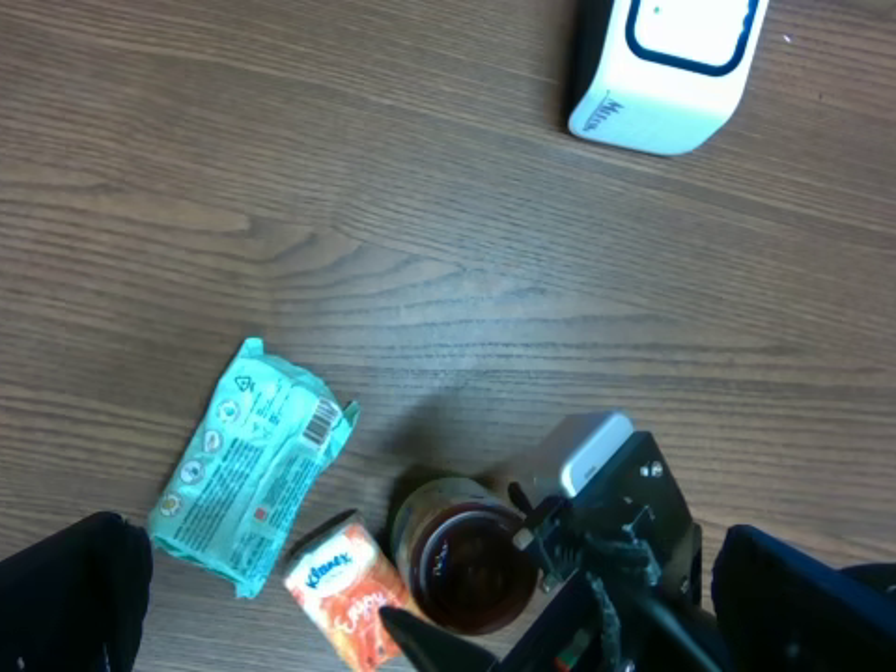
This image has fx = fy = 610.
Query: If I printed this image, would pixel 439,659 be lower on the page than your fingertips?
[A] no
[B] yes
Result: B
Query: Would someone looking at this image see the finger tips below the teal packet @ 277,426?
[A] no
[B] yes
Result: B
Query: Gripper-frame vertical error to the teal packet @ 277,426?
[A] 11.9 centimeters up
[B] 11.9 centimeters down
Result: B
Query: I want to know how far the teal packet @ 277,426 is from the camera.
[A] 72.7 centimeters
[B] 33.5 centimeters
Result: B
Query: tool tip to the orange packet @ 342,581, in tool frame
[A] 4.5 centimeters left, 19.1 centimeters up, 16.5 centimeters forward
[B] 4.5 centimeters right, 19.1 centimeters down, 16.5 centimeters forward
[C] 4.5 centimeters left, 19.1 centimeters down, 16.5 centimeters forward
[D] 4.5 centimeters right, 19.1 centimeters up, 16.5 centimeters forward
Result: C
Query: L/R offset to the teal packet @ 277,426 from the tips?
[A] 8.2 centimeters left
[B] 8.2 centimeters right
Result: A
